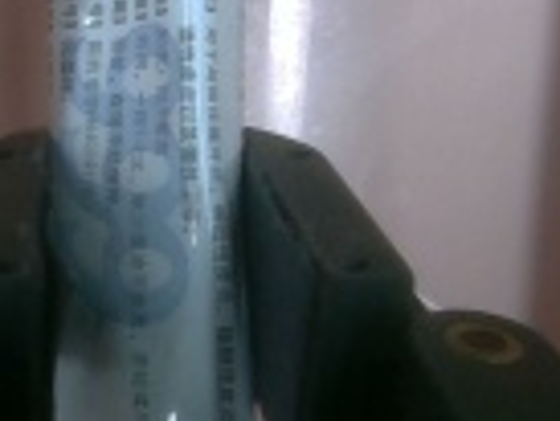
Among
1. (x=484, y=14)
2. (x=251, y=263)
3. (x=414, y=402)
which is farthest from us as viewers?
(x=484, y=14)

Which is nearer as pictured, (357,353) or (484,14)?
(357,353)

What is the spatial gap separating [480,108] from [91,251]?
127mm

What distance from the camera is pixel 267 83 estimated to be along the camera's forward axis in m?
0.188

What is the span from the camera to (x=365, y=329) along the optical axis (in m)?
0.077

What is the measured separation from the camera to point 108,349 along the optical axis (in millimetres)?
90

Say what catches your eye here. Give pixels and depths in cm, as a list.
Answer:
- white ointment tube (145,63): 8.8 cm

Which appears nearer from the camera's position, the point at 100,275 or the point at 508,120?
the point at 100,275

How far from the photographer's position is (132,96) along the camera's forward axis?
88mm

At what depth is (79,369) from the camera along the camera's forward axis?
0.296 ft

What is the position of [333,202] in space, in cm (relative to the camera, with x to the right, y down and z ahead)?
(0.5, -0.1, 8.8)

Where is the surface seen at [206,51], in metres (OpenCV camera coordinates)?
(-0.007, -0.016, 0.090)

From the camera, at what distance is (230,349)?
92 millimetres

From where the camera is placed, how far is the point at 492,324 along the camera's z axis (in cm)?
7.8

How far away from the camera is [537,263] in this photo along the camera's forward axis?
0.211 metres

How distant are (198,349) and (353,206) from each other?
2.1 centimetres

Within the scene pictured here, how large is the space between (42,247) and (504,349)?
39mm

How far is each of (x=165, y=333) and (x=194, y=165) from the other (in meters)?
0.017
